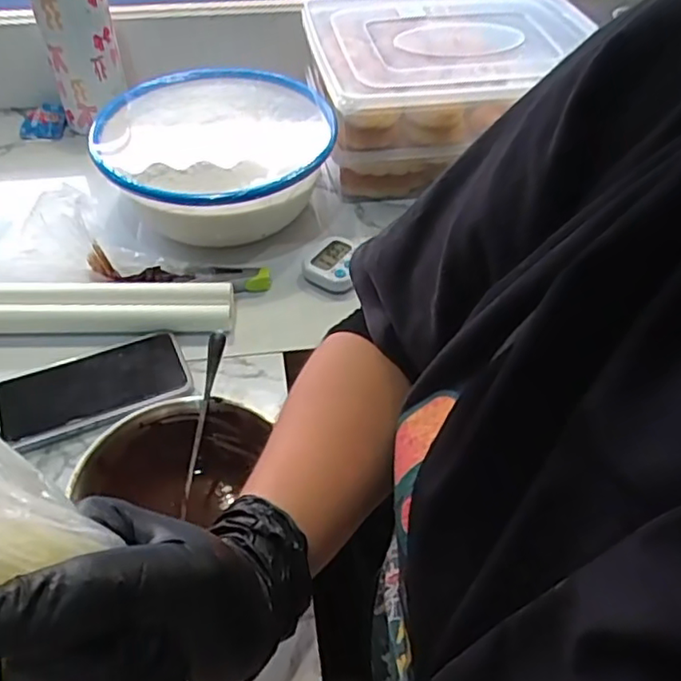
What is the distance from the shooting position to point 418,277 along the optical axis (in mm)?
326

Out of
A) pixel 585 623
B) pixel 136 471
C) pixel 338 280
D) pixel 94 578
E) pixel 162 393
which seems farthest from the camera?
pixel 338 280

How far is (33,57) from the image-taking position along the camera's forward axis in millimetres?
852

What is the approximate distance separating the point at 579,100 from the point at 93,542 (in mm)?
221

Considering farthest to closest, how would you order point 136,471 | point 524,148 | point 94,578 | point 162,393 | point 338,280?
1. point 338,280
2. point 162,393
3. point 136,471
4. point 524,148
5. point 94,578

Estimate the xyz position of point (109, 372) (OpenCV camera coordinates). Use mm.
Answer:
(-204, 28, 554)

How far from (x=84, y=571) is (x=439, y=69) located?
679mm

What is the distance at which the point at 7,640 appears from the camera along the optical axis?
0.147 metres

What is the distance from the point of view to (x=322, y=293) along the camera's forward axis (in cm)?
64.5

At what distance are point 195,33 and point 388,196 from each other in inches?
14.10

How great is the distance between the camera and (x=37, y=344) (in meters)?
0.591

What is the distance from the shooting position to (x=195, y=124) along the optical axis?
801mm

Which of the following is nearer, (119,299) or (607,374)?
(607,374)

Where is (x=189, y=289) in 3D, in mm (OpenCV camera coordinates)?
(-145, -49, 602)

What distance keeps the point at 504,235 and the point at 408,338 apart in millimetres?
85

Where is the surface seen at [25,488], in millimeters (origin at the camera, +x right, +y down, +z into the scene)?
(-90, 43, 180)

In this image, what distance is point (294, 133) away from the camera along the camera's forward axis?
3.202 feet

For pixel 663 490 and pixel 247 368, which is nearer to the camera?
pixel 663 490

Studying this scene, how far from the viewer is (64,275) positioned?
0.633 metres

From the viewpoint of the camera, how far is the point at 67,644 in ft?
0.512

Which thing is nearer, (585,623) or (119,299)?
(585,623)

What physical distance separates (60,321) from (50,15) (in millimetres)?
391

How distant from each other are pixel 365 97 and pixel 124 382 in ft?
1.215
